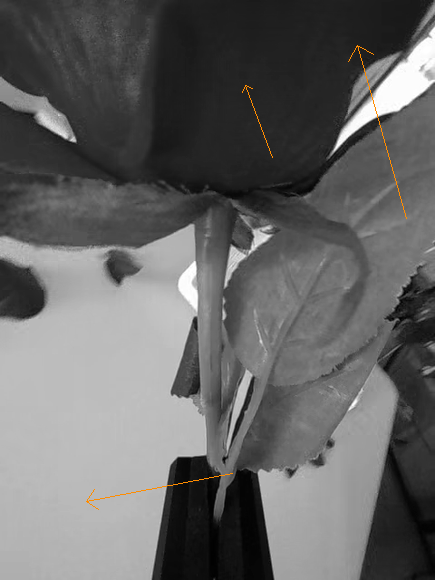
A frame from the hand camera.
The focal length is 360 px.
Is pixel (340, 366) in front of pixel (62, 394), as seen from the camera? yes
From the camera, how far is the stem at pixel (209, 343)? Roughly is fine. 84 mm
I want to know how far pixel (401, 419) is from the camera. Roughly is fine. 2321 mm
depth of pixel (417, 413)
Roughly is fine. 2434 mm
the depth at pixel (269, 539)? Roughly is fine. 477 mm
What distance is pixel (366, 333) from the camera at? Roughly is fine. 84 mm
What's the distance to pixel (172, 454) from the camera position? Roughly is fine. 473 mm
